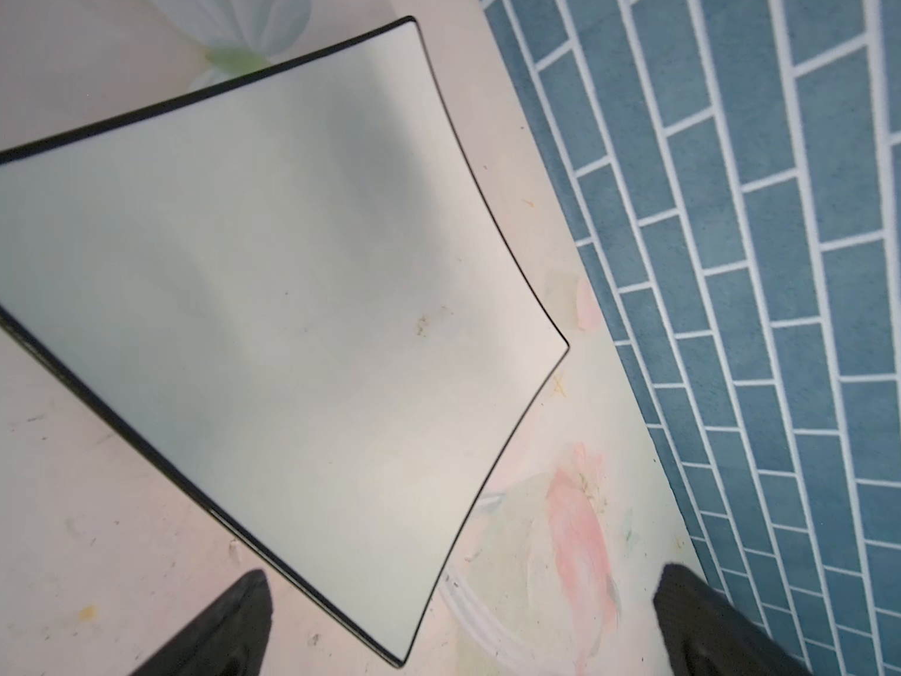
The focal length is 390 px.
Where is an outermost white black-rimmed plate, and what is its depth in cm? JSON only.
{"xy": [240, 255], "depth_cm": 17.7}
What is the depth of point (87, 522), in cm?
13.6
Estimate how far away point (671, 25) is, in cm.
28.5
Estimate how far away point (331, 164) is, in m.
0.213
